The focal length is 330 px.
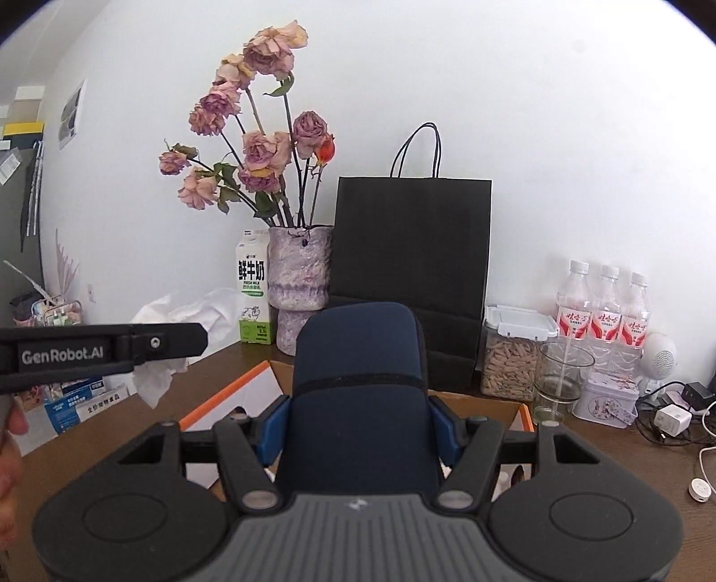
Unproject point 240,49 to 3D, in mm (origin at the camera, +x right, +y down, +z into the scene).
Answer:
(-315, -726, 614)

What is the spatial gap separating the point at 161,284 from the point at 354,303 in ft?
2.424

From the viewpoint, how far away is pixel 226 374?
544mm

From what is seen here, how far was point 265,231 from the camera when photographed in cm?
64.5

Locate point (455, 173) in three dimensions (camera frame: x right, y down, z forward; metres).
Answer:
(0.169, -0.266, 0.530)

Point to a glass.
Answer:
(562, 381)

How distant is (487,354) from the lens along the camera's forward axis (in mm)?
484

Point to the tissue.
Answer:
(193, 309)

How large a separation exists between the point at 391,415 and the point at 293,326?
1.700 feet

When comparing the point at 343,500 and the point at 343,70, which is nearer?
the point at 343,500

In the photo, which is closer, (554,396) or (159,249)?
(554,396)

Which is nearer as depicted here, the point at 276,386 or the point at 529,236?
the point at 276,386

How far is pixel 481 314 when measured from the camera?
0.462 metres

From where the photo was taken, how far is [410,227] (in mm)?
485

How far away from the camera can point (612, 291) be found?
0.441 meters

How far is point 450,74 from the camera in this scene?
47.1cm

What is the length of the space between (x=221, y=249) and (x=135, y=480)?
0.828 metres

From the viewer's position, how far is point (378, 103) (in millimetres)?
540

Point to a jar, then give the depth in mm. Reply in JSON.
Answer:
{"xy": [515, 354], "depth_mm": 464}

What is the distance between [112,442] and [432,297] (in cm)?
50.4

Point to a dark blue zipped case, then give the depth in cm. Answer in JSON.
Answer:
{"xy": [358, 390], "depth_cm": 12.9}
